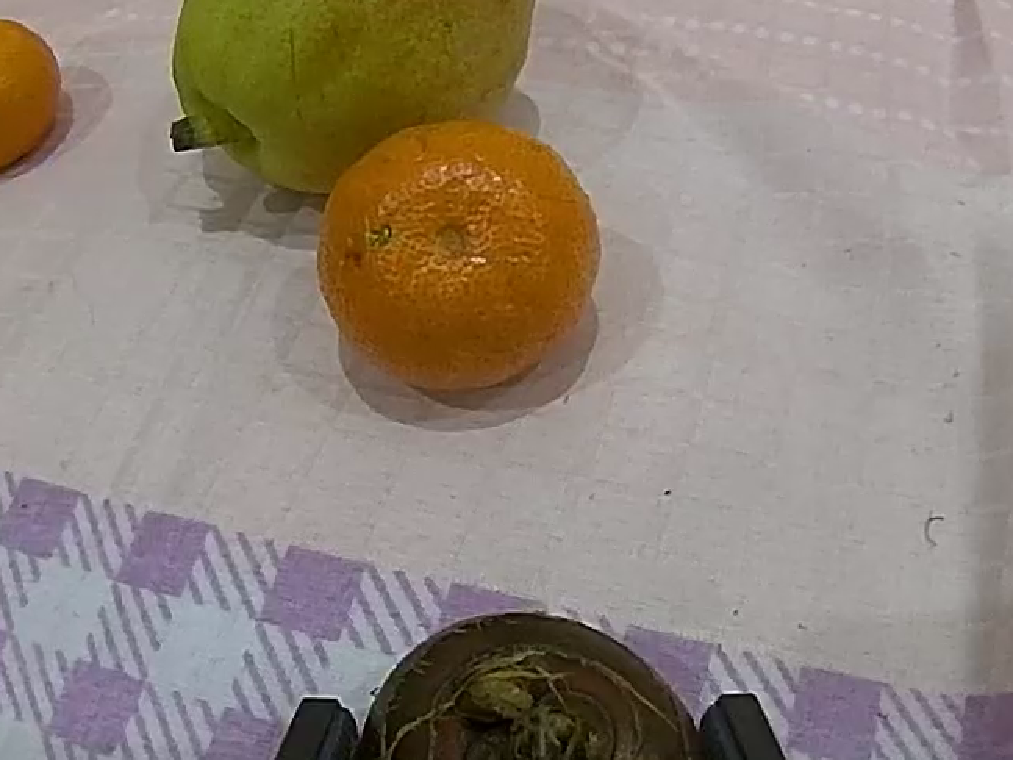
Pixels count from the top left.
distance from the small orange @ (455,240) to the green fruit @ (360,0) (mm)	43
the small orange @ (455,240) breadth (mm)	40
